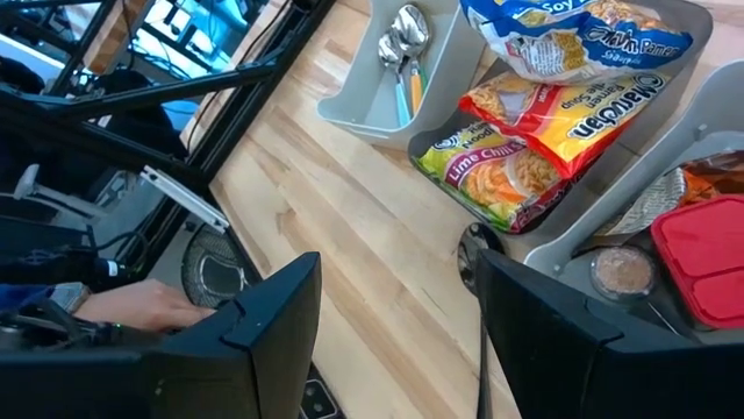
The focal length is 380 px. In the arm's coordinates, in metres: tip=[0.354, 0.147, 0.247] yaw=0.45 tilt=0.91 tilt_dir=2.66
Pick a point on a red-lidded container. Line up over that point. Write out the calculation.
Red-lidded container: at (700, 258)
Where the gripper would land: (576, 310)
Error right in the image ≈ 0.079 m
Error up in the image ≈ 0.021 m
Image right, in the arm's axes = (cos(yaw), sin(yaw)) = (cos(0.45), sin(0.45)) = (0.900, 0.435)
Image up, in the arm's axes = (-sin(yaw), cos(yaw)) = (-0.435, 0.900)
Move = error right * image right + error up * image up = 0.079 * (0.900, 0.435) + 0.021 * (-0.435, 0.900) = (0.062, 0.053) m
Goal = tip + move = (0.354, 0.147) + (0.062, 0.053) = (0.416, 0.200) m
Length of the move = sqrt(0.062^2 + 0.053^2) = 0.082 m
Lined up to begin with (within 0.02 m)? 0.082 >= 0.02, so no
